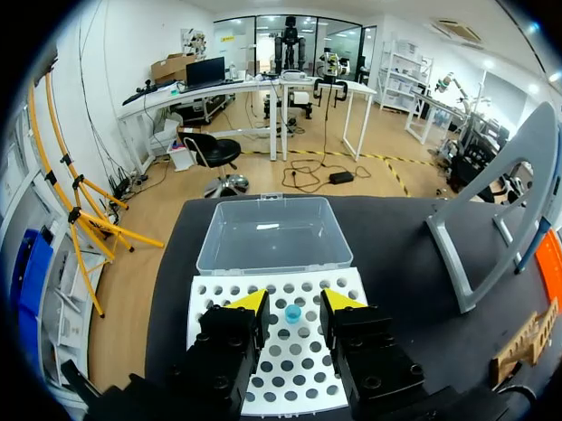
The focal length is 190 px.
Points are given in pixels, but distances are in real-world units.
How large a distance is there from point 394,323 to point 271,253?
16.2cm

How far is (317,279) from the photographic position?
134 millimetres

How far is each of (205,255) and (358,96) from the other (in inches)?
205.21

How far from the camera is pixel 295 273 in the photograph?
0.454 ft

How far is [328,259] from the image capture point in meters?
0.210

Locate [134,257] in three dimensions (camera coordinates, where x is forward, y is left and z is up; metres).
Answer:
(1.055, 1.062, -0.322)

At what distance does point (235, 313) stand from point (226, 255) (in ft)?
0.436

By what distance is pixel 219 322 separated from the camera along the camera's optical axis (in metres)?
0.075

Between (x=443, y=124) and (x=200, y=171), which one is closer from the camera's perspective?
(x=200, y=171)

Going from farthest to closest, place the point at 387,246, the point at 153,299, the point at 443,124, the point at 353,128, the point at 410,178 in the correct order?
1. the point at 443,124
2. the point at 353,128
3. the point at 410,178
4. the point at 387,246
5. the point at 153,299

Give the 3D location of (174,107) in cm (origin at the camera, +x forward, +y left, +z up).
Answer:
(217.8, 156.7, 150.9)

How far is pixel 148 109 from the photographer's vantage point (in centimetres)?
121.2

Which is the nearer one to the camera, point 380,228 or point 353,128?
point 380,228

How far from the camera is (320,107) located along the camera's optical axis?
2986mm

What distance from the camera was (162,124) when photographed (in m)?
2.072

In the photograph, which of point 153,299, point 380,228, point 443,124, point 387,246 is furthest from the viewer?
point 443,124

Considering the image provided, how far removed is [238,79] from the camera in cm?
130.6

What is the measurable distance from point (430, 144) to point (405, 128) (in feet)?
1.687

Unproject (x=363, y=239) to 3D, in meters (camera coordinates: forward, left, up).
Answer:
(0.233, -0.107, -0.038)

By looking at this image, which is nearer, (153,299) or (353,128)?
(153,299)

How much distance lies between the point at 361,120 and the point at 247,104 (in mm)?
2047

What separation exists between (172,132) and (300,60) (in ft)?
6.506

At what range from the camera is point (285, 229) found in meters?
0.232
